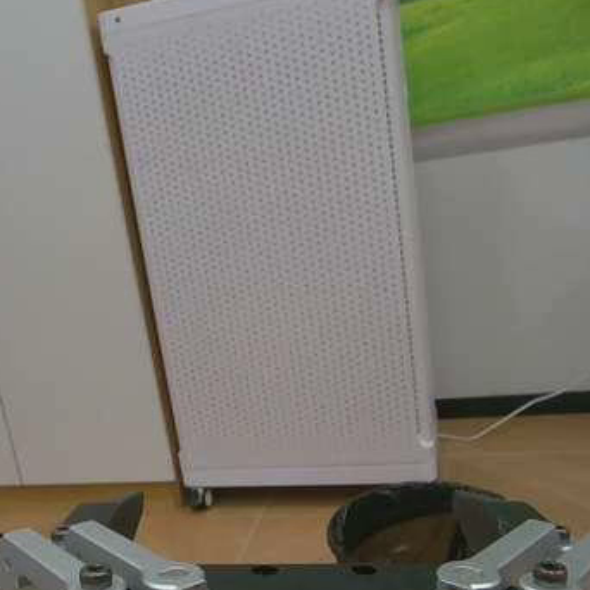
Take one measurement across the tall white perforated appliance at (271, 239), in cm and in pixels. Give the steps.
Physical size ~ 54.6 cm
Edges: (146, 263), (415, 213)
Size in pixels = sqrt((415 - 146)**2 + (263 - 213)**2) = 274 px
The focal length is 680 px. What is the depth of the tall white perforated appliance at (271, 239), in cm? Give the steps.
Depth = focal length * physical size / size in pixels = 680 * 54.6 / 274 = 135.5 cm
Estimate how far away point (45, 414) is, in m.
1.550
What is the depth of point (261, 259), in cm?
134.3
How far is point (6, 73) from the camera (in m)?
1.348
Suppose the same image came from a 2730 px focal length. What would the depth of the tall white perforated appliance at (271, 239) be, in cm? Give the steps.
Depth = focal length * physical size / size in pixels = 2730 * 54.6 / 274 = 544.0 cm
